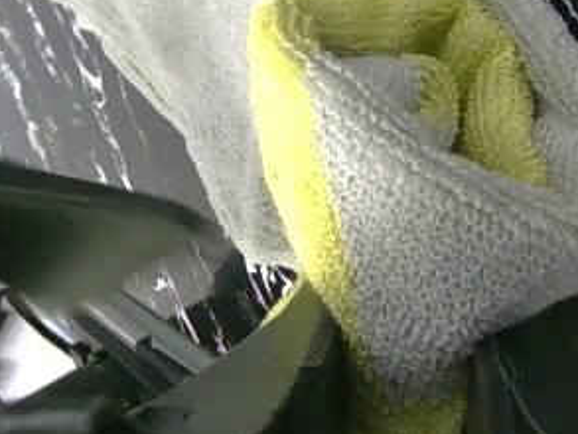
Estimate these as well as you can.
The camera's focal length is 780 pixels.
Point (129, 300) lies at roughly 461 millimeters from the camera.
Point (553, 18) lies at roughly 122 millimeters from the camera.
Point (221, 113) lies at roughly 239 millimeters from the camera.
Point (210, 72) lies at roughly 234 millimeters from the camera.
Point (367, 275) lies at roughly 105 millimeters from the camera.
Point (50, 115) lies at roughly 424 millimeters from the camera.
